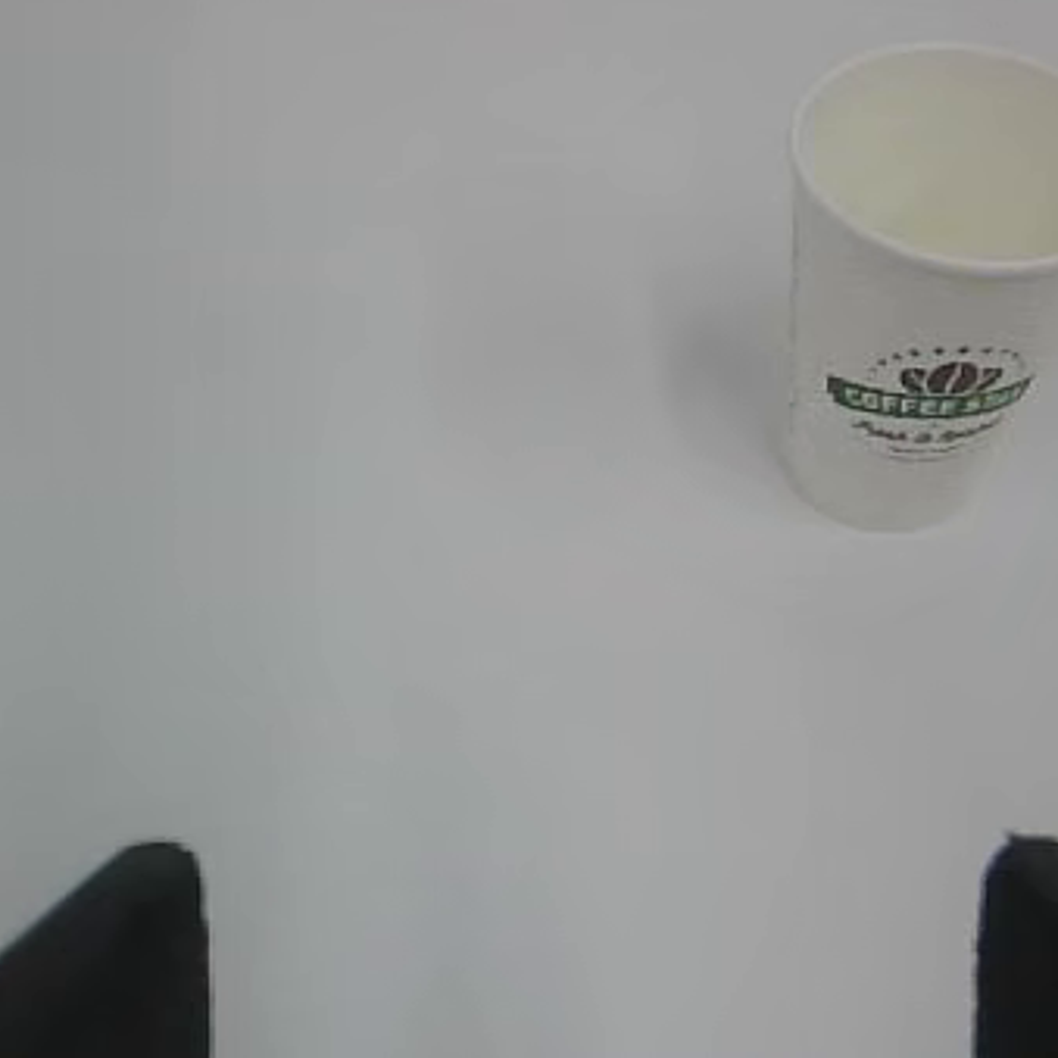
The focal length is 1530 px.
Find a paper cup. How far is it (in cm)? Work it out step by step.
Pixel: (962, 173)
Opposite edges: (962, 499), (971, 47)
Size in pixels = √((971 − 962)² + (499 − 47)²) = 452 px
Actual size ≈ 12.3 cm
Depth = focal length × actual size ÷ size in pixels = 1530 × 12.3 ÷ 452 = 41.6 cm
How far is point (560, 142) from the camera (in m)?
0.56
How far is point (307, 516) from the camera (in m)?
0.45
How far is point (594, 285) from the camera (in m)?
0.51
